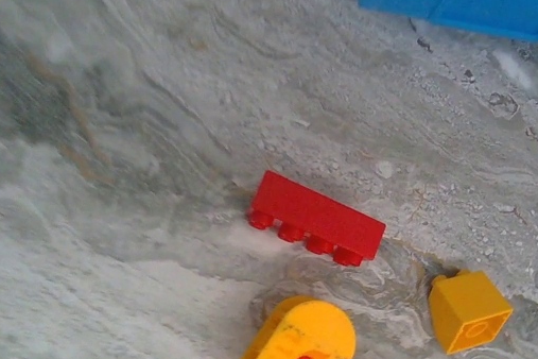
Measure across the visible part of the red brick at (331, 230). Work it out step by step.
Physical size ≈ 6.3 cm
Opposite edges: (255, 195), (376, 251)
Size in the image = √((376 - 255)² + (251 - 195)²) = 133 px
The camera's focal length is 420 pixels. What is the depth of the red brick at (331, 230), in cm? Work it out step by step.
Distance from the camera = focal length × physical size / size in the image = 420 × 6.3 / 133 = 19.9 cm
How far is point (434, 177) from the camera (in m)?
0.247
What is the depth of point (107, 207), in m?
0.201
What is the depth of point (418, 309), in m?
0.239
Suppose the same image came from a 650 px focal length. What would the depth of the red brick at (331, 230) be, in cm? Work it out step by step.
Distance from the camera = focal length × physical size / size in the image = 650 × 6.3 / 133 = 30.8 cm
